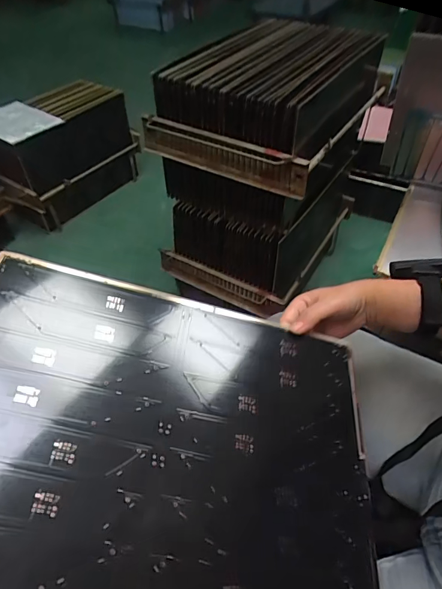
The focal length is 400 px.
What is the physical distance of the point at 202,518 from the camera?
12.06 inches

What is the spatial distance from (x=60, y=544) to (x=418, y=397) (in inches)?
18.27

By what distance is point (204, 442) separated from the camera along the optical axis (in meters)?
0.339

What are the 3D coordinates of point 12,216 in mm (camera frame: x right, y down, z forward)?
(-762, -286, 1460)

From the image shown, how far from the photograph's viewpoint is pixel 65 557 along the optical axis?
10.51 inches

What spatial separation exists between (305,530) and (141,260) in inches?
43.59

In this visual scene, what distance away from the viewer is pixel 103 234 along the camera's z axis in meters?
1.606

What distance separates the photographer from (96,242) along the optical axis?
5.310ft

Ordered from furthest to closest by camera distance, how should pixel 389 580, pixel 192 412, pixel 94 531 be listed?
pixel 389 580 > pixel 192 412 > pixel 94 531

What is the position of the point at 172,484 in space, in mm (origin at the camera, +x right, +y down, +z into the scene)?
(-38, 149, 313)

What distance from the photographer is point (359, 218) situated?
4.930 feet

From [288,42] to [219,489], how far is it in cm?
103.8

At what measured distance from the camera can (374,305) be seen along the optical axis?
46.9 cm

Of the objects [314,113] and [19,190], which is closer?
[314,113]

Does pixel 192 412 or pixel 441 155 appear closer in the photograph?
pixel 192 412

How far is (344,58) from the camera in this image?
0.893 m

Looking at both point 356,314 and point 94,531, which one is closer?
point 94,531

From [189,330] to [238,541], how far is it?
7.25 inches

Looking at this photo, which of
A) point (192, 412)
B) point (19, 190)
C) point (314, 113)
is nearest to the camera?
point (192, 412)

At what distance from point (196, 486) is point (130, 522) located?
0.181ft

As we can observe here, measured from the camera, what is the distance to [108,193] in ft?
5.544

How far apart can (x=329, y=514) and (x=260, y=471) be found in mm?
68

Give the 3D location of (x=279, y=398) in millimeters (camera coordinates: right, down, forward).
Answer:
(58, 102, 392)
